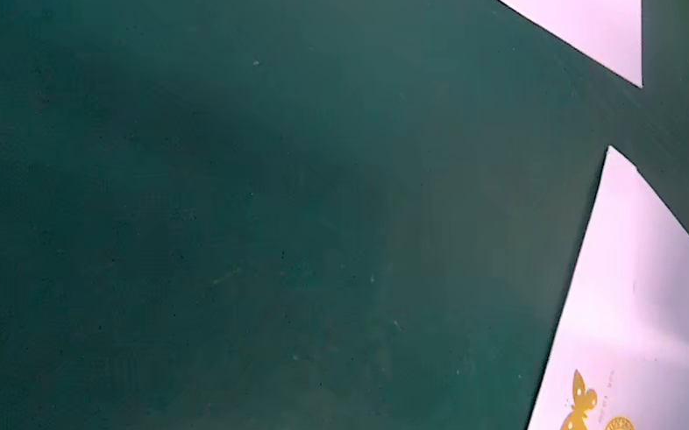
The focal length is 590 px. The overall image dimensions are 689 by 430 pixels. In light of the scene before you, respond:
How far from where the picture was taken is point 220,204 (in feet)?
0.547

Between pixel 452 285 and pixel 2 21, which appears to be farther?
pixel 452 285

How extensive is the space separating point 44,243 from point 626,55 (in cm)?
23.5

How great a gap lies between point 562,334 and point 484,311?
4.0 cm

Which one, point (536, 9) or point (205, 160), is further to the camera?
point (536, 9)

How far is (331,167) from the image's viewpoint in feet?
0.596

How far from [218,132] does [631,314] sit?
180mm

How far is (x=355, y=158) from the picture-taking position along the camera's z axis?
0.185 m

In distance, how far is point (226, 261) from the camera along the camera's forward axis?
0.546 ft

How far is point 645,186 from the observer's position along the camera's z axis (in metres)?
0.255

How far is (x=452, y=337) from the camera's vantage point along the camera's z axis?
19.5cm

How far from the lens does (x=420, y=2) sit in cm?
20.3

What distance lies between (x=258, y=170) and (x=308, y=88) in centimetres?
2.8

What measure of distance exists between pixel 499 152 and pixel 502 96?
0.021 meters

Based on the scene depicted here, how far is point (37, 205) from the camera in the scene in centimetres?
15.1

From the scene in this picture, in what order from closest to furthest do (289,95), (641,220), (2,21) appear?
(2,21) < (289,95) < (641,220)

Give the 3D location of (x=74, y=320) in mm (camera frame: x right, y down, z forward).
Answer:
(-54, 20, 152)

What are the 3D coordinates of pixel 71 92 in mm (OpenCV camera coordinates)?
(-58, -27, 155)

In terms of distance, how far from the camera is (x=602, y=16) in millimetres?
253

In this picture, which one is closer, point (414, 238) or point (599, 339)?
point (414, 238)

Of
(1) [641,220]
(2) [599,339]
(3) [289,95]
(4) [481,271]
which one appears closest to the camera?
(3) [289,95]

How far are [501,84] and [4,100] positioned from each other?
14.6cm

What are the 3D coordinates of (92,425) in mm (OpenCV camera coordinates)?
(-49, 40, 151)
